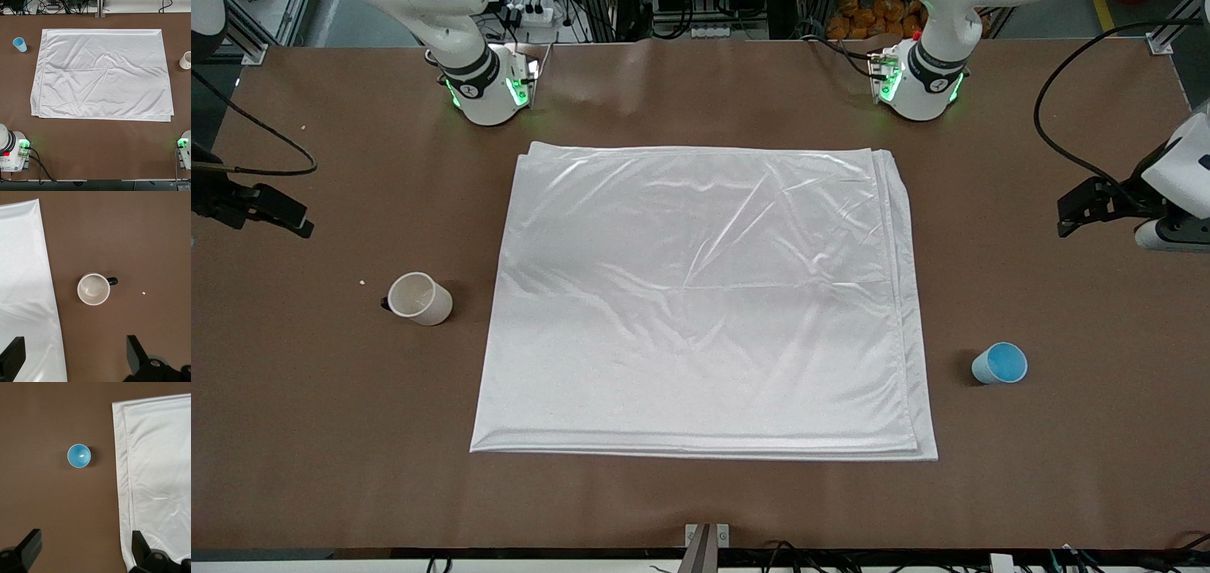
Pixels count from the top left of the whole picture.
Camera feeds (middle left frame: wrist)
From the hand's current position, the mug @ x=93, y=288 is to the right.
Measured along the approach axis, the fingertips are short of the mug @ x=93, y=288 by 41 centimetres.
